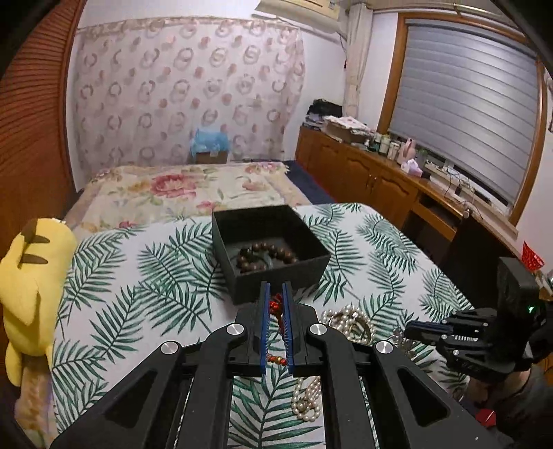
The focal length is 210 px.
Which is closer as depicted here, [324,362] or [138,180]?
[324,362]

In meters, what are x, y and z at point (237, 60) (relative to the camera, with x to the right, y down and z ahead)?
(-0.362, -1.631, 1.460)

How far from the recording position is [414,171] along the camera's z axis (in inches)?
48.69

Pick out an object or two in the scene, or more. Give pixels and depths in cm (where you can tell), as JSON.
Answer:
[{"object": "yellow plush toy", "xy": [31, 276]}, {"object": "red cord bracelet", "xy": [275, 305]}, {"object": "wooden cabinet", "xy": [380, 180], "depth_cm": 139.8}, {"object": "brown bead bracelet", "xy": [266, 257]}, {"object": "black box", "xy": [272, 273], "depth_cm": 23.3}, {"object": "bed", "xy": [179, 190], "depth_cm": 102.3}]

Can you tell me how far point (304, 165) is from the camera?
2244mm

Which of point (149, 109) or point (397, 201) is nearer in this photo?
point (397, 201)

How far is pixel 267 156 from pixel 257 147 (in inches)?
5.88

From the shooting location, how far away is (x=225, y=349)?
2.68 inches

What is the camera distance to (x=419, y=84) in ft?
3.963

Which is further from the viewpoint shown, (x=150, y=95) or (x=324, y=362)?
(x=150, y=95)

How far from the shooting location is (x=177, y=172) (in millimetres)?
1160

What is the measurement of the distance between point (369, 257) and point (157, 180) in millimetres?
1170

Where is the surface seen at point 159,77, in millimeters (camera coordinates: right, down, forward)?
(-1026, -1381, 1268)

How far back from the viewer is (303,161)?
2.246m

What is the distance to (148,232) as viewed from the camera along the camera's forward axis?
1.034ft

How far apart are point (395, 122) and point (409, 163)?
2.293ft

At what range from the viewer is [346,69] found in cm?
167.9

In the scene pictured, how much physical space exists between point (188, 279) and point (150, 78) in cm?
199.0
